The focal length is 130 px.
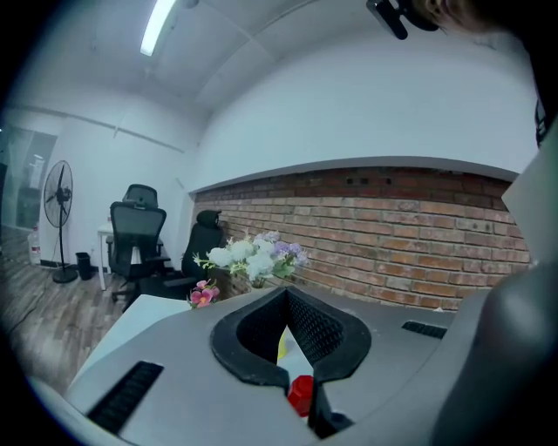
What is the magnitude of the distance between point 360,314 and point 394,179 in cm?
70.4

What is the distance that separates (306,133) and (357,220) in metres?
0.551

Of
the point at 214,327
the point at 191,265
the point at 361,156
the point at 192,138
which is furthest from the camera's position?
the point at 192,138

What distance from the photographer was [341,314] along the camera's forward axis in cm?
6.5

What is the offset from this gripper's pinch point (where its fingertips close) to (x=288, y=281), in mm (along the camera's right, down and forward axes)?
(18, 318, 663)

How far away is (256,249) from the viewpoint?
35.8cm

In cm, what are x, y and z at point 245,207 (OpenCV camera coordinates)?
(-33.1, -12.2, 111.0)

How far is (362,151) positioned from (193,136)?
2765 millimetres

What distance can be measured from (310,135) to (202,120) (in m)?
2.635

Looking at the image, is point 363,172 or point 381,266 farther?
point 363,172

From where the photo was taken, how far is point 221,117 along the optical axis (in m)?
1.609

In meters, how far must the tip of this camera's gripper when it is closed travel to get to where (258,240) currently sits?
0.291

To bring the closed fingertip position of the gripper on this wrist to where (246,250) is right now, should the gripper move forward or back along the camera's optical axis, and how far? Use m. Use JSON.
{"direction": "forward", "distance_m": 0.221}

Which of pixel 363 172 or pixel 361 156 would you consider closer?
pixel 361 156

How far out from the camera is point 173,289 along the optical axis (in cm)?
62.5

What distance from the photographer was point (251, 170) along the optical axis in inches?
35.33

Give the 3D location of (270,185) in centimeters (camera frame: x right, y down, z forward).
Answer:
(-9.8, -27.5, 96.4)

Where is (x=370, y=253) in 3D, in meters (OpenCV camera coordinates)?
(0.402, 0.149, 0.538)

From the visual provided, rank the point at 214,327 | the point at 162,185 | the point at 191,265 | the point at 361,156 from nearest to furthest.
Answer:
1. the point at 214,327
2. the point at 361,156
3. the point at 191,265
4. the point at 162,185

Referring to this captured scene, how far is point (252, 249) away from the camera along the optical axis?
355mm

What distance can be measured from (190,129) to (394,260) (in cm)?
319.4

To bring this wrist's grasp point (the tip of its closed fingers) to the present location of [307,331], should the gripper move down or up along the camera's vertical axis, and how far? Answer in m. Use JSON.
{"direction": "down", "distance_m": 0.025}

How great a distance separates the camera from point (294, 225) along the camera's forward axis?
0.803m

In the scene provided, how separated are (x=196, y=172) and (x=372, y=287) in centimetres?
239.6

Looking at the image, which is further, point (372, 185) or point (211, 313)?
point (372, 185)

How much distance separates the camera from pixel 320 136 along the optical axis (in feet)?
1.999

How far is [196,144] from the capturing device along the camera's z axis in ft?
6.493
